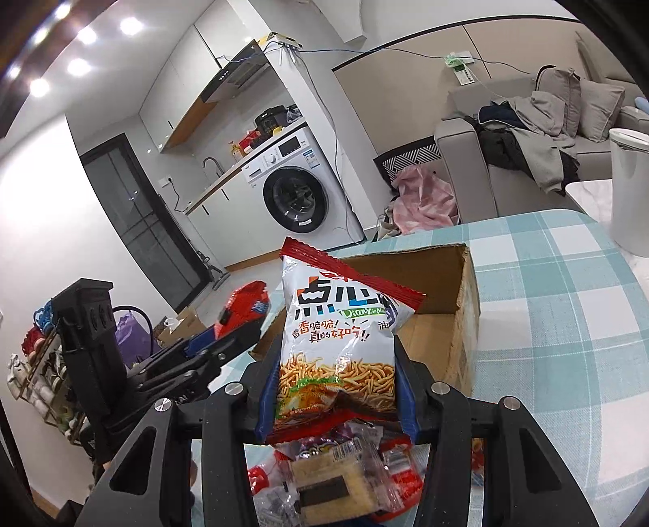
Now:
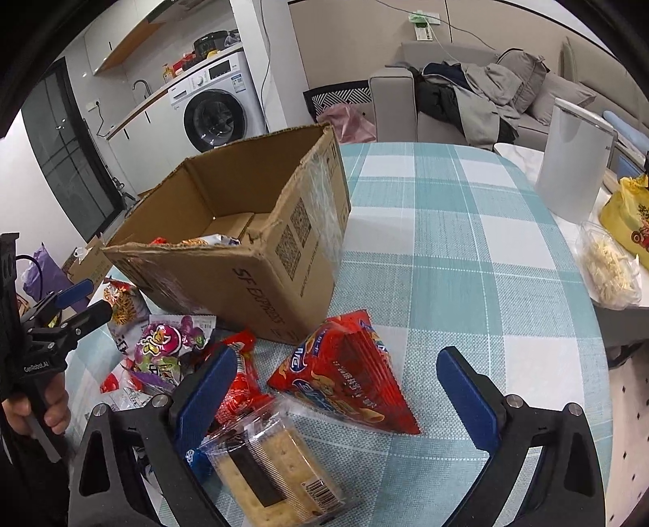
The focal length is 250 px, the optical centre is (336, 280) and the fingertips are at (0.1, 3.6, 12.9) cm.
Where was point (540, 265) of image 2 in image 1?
[627, 330]
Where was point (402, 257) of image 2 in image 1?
[523, 350]
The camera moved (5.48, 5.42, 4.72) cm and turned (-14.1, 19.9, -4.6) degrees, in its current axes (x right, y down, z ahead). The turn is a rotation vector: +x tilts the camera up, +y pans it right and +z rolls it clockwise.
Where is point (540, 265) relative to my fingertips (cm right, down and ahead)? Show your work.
In image 1: (627, 330)
Lens distortion: too large to triangulate
Depth ~ 20.5 cm
Right of the camera ~ 22.4 cm
Down from the camera ~ -1.7 cm
From the fingertips = (right, down, depth) - fingertips = (22.4, -1.7, 20.5) - (0.1, 3.6, 12.9) = (22.3, -5.3, 7.6) cm
Between the fingers? no
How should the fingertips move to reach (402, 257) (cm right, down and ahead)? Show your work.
In image 1: (523, 350)
Lens distortion: too large to triangulate
Depth ~ 24.5 cm
Right of the camera ~ 6.7 cm
Down from the camera ~ -2.4 cm
From the fingertips = (right, down, depth) - fingertips = (6.7, -2.4, 24.5) - (0.1, 3.6, 12.9) = (6.6, -6.0, 11.6) cm
Between the fingers? no
